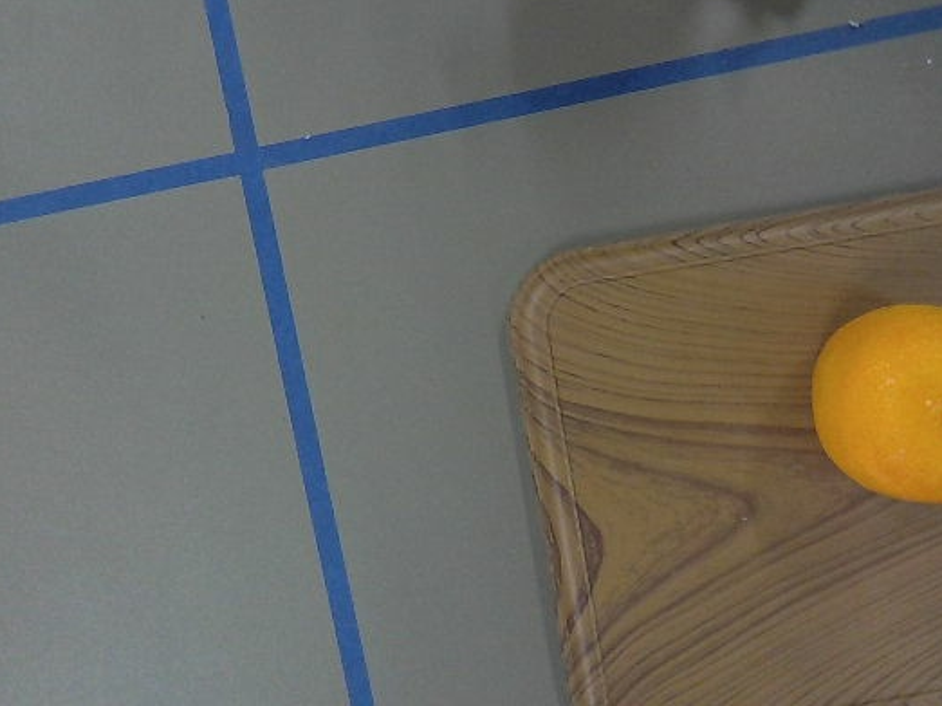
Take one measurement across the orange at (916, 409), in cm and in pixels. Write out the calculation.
Real size ≈ 7.1 cm
Endpoints: (916, 306), (916, 501)
Size in pixels = 501 - 306 = 195 px
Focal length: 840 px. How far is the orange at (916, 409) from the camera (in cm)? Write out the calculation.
Depth = focal length × real size / size in pixels = 840 × 7.1 / 195 = 30.6 cm
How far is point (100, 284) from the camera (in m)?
0.359
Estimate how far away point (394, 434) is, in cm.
35.8
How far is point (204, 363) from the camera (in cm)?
35.9
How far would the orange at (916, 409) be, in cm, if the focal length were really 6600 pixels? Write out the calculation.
Depth = focal length × real size / size in pixels = 6600 × 7.1 / 195 = 240.3 cm
